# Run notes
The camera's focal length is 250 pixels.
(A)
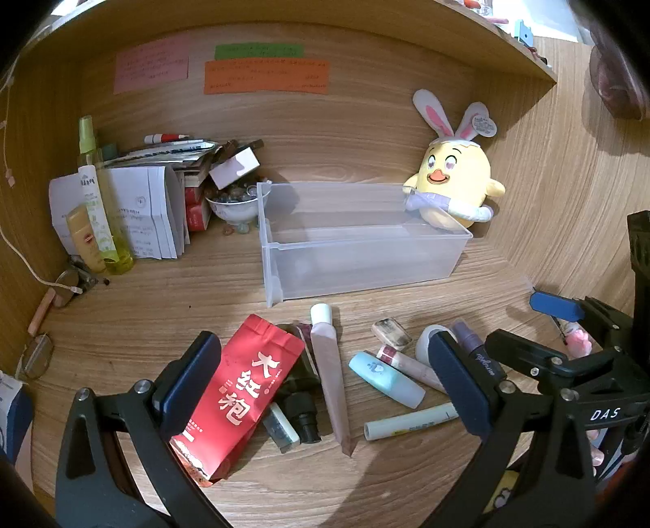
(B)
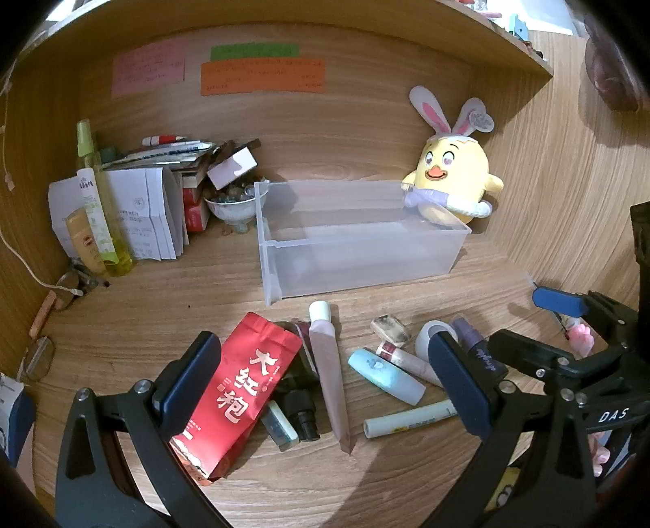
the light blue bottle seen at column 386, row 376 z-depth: 7 inches.
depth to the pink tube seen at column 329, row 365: 8 inches.
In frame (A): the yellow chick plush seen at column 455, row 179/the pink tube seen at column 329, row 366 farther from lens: The yellow chick plush.
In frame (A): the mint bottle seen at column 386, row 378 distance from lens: 7 inches.
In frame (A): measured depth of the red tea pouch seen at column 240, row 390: 6 inches.
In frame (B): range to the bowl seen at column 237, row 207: 13 inches.
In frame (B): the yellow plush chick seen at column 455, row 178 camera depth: 14 inches.
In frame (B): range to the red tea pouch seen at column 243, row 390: 6 inches.
